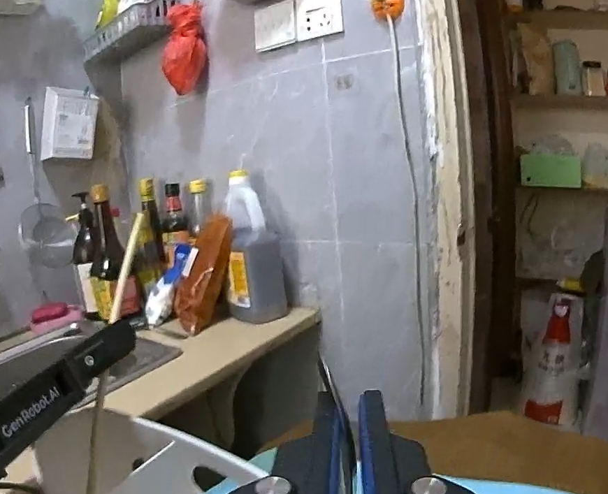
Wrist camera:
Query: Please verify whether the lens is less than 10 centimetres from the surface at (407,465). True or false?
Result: True.
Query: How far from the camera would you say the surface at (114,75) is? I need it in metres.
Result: About 0.946 metres.
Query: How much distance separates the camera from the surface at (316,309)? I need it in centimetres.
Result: About 75.5 centimetres.
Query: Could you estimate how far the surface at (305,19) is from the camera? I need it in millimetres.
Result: About 649 millimetres.
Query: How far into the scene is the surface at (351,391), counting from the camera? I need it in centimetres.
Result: About 74.6 centimetres.
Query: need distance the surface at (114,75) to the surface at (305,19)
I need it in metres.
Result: About 0.563 metres.
